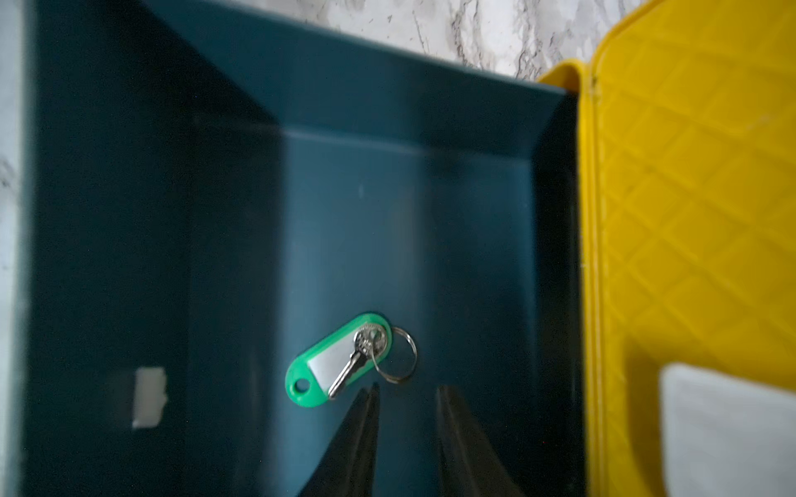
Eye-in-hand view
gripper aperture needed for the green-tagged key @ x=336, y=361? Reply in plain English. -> The width across the green-tagged key @ x=336, y=361 works out to 0.022 m.
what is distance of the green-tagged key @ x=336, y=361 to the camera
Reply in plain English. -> The z-distance from the camera to the green-tagged key @ x=336, y=361 is 0.119 m.
